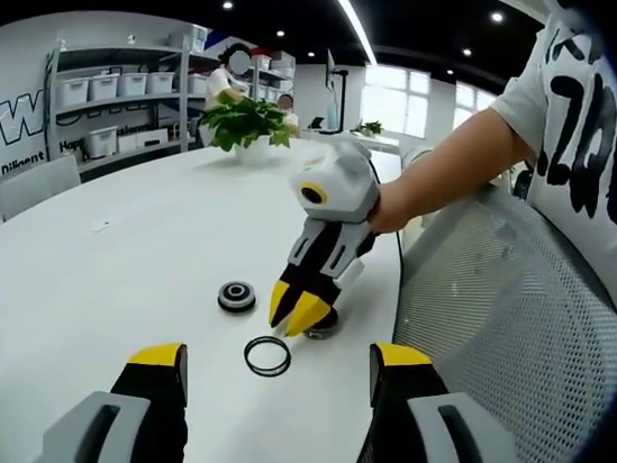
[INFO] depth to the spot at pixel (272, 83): 3.98m
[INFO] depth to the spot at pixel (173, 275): 0.29m
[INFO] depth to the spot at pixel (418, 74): 4.10m
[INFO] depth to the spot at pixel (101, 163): 1.42m
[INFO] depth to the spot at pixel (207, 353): 0.20m
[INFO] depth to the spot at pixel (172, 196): 0.57m
